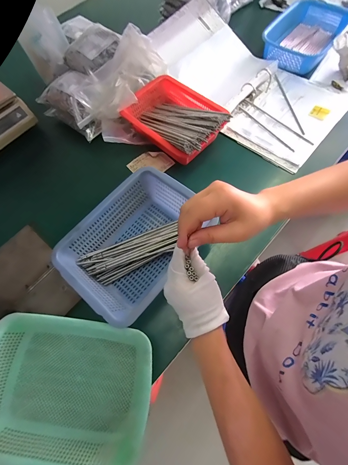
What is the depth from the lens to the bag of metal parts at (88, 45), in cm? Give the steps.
Edges: (71, 69), (112, 30)
True size parallel to the image plane: about 16.1 cm
Size in pixels = sqrt((112 - 71)^2 + (69 - 30)^2) = 57 px
Focal length: about 230 px
Depth = focal length * true size / size in pixels = 230 * 16.1 / 57 = 65.0 cm
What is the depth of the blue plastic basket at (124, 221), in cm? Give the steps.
Edges: (81, 297), (189, 189)
True size parallel to the image plane: about 35.0 cm
Size in pixels = sqrt((189 - 81)^2 + (297 - 189)^2) = 153 px
Depth = focal length * true size / size in pixels = 230 * 35.0 / 153 = 52.6 cm
